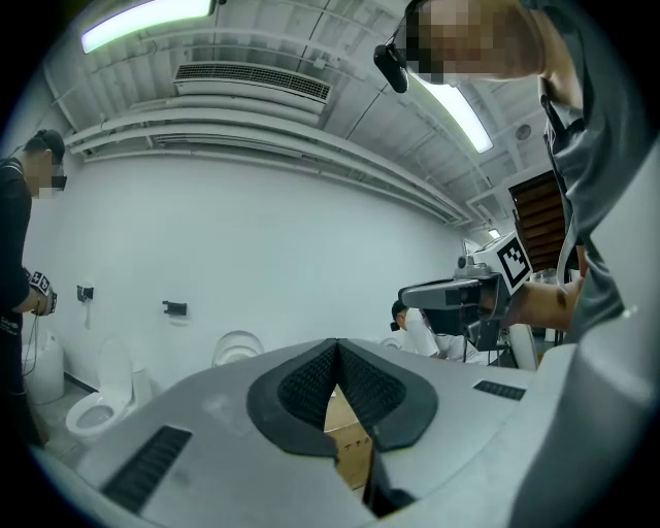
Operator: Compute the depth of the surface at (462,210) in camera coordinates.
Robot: Estimated at 219.9 cm.
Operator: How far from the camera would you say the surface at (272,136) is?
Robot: The depth is 109.0 cm.
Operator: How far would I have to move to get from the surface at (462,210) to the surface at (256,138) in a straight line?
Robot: My estimate is 318.0 cm.
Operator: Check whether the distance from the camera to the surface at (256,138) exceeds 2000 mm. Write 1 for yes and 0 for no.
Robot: 0
